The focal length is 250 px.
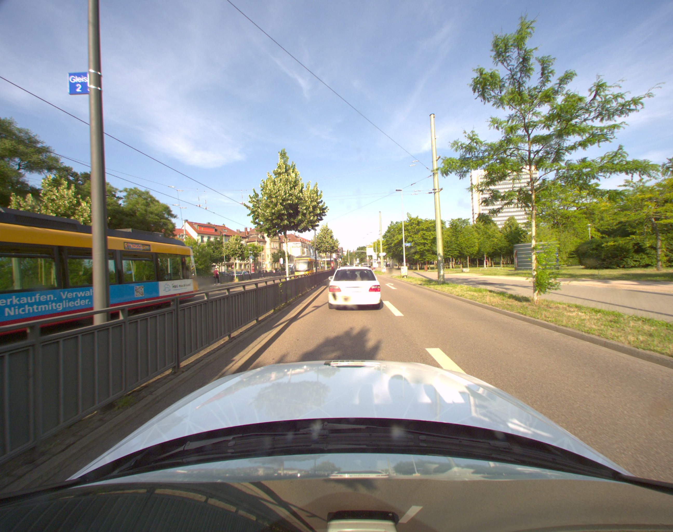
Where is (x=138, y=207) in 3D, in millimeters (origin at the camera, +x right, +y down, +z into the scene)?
(-20714, -5780, 25700)

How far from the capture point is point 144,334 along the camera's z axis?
2.75m

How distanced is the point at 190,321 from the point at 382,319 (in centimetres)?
481

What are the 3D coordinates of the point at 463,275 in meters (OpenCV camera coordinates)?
(10.94, 0.99, 22.61)

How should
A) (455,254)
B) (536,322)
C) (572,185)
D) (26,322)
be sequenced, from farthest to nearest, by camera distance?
1. (455,254)
2. (572,185)
3. (536,322)
4. (26,322)

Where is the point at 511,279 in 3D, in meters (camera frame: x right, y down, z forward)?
(11.20, 0.94, 16.60)

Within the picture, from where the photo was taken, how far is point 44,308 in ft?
22.7

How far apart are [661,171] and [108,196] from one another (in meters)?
8.99

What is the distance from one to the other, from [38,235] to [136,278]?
3419 mm

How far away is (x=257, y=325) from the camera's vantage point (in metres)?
5.86

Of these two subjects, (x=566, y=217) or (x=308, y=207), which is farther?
(x=566, y=217)

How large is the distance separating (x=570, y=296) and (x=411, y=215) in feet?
123

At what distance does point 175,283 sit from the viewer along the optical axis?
1214cm

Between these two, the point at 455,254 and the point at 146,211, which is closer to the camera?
the point at 146,211

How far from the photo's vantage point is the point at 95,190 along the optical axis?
2.46 m

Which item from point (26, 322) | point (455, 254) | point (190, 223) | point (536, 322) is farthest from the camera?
point (190, 223)

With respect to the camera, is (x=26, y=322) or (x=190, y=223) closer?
(x=26, y=322)

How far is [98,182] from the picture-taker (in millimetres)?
2400

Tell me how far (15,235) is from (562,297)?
637 inches

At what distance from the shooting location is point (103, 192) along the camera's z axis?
244 centimetres

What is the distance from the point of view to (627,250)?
20570 mm

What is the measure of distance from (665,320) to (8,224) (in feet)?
50.3

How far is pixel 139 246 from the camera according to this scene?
10.2m
